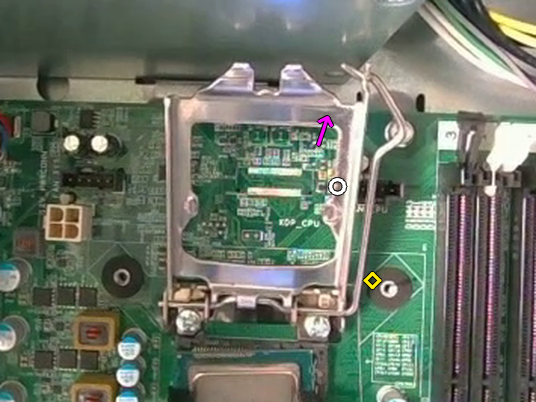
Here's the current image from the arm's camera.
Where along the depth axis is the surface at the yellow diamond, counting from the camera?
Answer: 17.2 cm
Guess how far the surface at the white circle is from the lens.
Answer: 16.6 cm
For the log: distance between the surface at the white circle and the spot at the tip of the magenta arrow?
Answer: 2.8 cm
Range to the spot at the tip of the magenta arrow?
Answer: 14.5 cm
